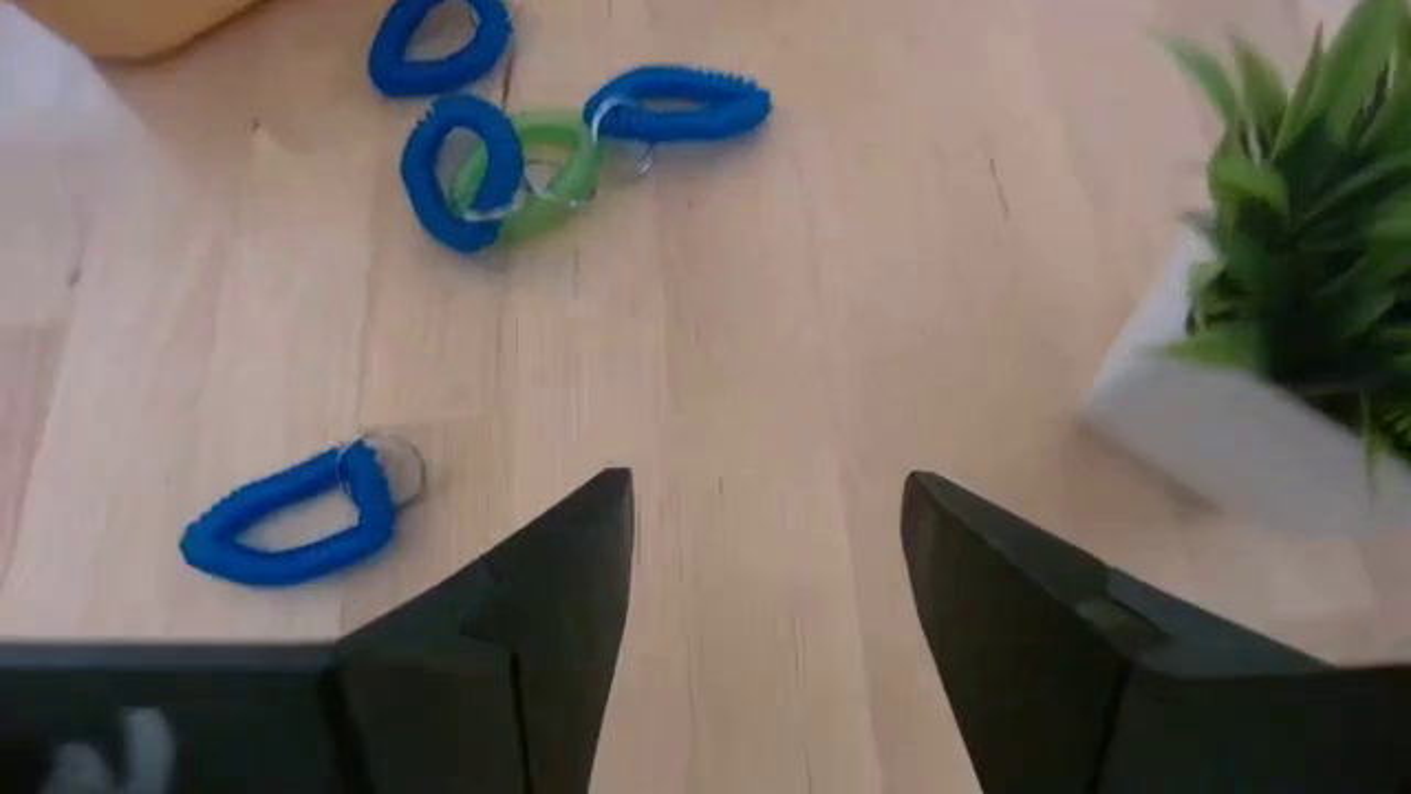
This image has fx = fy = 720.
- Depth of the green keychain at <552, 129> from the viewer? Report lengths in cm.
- 24.1 centimetres
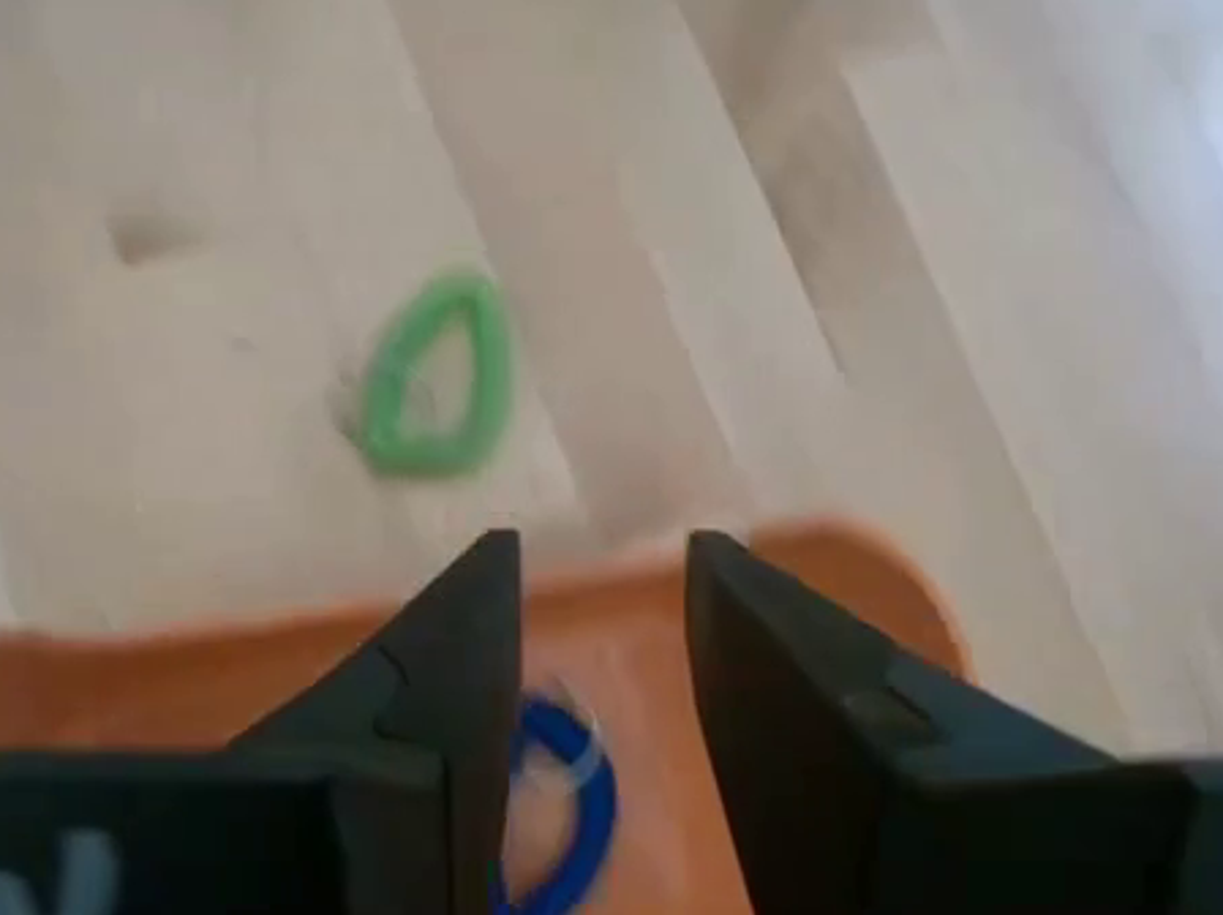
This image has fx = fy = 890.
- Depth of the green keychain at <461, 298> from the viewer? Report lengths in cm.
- 25.0 centimetres
